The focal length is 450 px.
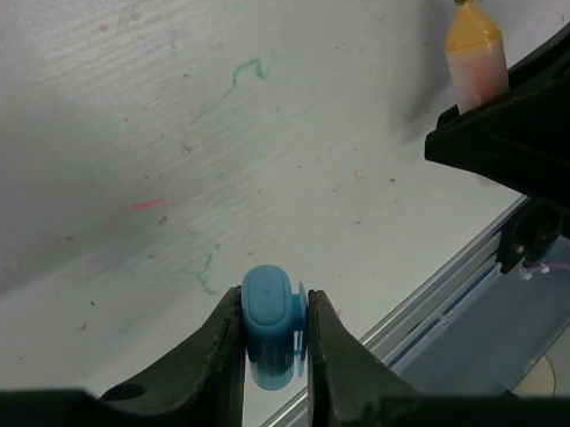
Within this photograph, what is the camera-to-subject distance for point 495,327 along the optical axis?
1.776ft

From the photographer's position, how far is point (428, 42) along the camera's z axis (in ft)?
0.74

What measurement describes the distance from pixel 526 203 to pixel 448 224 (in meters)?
0.13

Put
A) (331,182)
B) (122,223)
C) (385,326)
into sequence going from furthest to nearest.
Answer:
(385,326)
(331,182)
(122,223)

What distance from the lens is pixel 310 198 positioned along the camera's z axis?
0.23 meters

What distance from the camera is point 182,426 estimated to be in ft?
0.21

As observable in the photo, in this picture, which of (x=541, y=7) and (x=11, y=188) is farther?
(x=541, y=7)

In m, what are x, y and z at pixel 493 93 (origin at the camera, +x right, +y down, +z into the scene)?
(0.092, -0.053, 0.195)

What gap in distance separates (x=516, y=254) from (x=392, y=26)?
315 mm

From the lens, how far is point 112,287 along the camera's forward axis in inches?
6.95

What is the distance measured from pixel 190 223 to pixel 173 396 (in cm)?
11.9

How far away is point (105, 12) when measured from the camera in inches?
5.19

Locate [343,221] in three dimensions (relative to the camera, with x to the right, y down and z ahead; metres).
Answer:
(0.033, 0.004, 0.251)

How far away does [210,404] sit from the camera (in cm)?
8.2

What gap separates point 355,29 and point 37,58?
12.3cm

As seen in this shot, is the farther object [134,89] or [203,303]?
[203,303]

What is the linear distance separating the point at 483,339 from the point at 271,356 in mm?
494

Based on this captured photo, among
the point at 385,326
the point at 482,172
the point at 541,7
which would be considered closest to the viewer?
the point at 482,172

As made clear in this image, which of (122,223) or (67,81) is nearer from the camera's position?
(67,81)

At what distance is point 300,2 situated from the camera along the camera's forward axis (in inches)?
6.67

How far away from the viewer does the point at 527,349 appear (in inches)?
29.84

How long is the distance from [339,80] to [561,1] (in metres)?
0.20

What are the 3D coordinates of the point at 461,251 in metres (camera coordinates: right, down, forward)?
(0.151, 0.032, 0.378)
